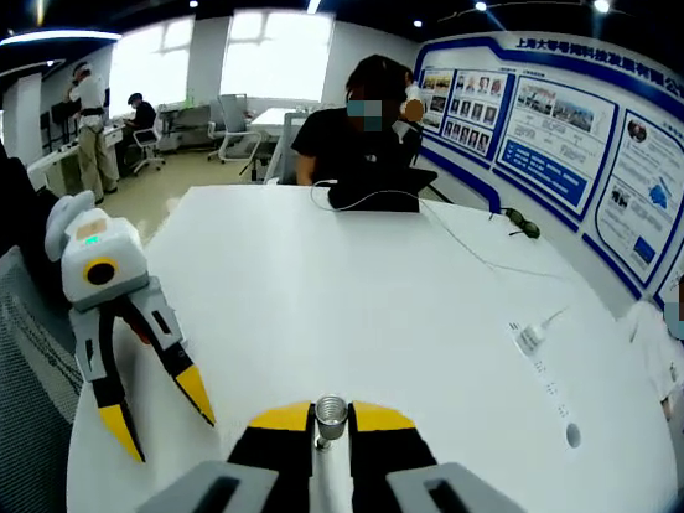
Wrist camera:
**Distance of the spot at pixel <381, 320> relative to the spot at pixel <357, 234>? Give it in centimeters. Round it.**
Roughly 21 cm in a straight line.

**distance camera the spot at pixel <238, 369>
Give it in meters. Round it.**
It's 0.22 m away.

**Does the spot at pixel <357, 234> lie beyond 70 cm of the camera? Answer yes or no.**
No.

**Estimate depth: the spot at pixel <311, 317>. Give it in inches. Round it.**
About 12 in.

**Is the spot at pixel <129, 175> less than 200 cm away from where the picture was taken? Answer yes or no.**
No.

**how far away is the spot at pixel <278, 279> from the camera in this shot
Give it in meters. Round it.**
About 0.34 m.

